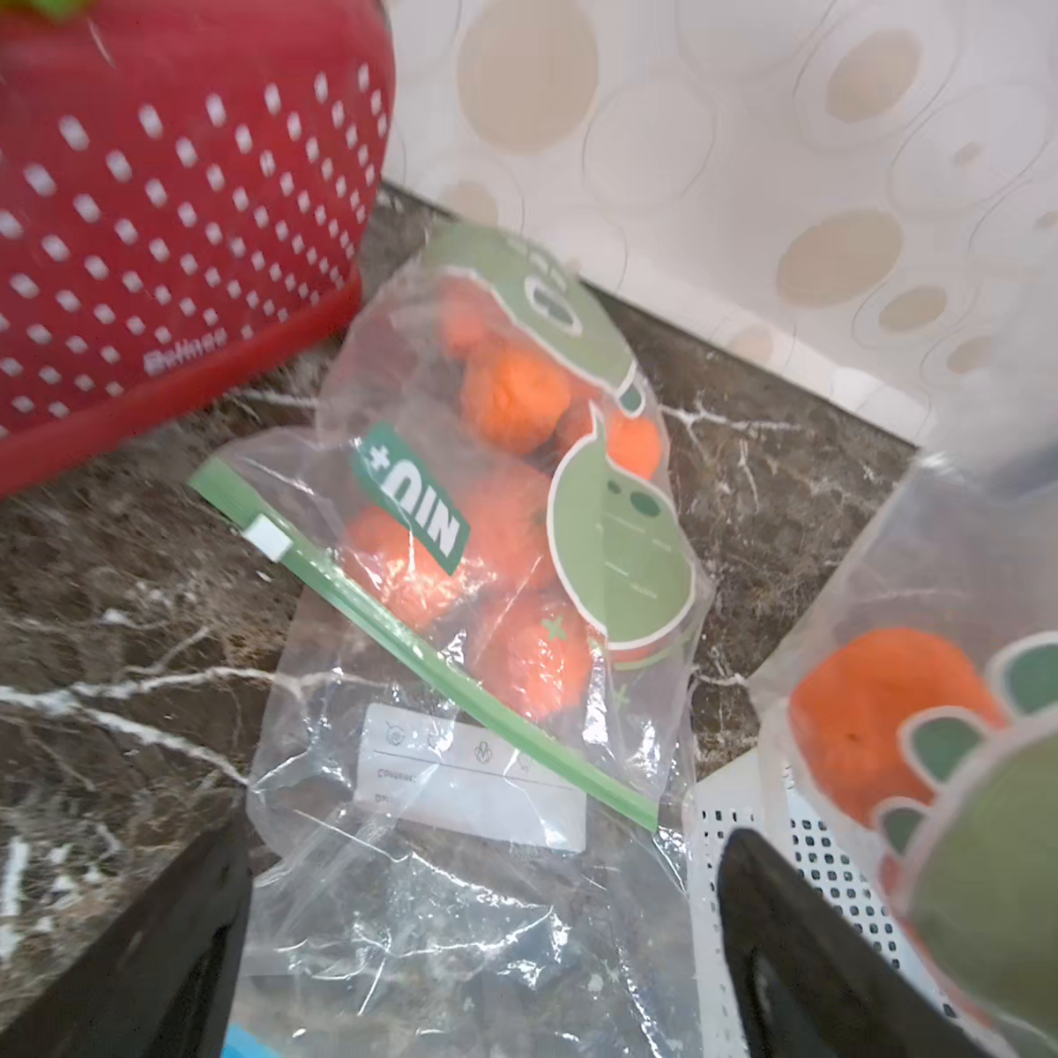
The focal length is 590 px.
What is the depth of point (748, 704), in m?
0.43
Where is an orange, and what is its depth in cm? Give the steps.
Position in the image: (514, 398)
Edge pixels: (467, 369), (557, 421)
Size in the image = sqrt((557 - 467)**2 + (421 - 369)**2) = 104 px
Real size ~ 5.3 cm
Distance = focal length * real size / size in the image = 590 * 5.3 / 104 = 30.1 cm
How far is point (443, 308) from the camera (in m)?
0.29
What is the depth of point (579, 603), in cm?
28.8
